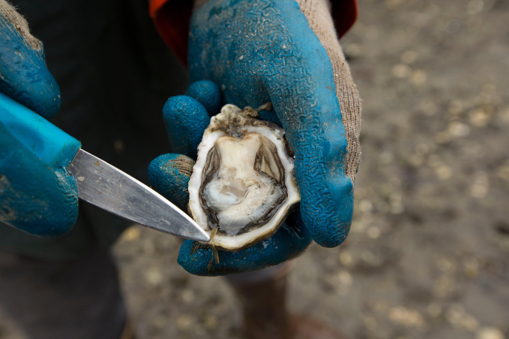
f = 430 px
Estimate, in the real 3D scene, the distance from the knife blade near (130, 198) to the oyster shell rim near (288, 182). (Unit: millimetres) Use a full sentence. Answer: Between the knife blade near (130, 198) and the oyster shell rim near (288, 182), the distance is 86mm.
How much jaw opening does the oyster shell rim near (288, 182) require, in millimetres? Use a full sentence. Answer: Edge to edge, the oyster shell rim near (288, 182) spans 63mm.
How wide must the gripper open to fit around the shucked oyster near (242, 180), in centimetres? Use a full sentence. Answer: The breadth of the shucked oyster near (242, 180) is about 6.2cm.
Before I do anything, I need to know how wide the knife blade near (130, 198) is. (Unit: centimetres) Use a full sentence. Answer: The true width of the knife blade near (130, 198) is 2.0cm.
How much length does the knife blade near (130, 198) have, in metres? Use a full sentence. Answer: End to end, the knife blade near (130, 198) spans about 0.079m.
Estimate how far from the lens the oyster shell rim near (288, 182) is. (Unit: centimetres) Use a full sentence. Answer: The oyster shell rim near (288, 182) lies at roughly 24.3cm from the camera.
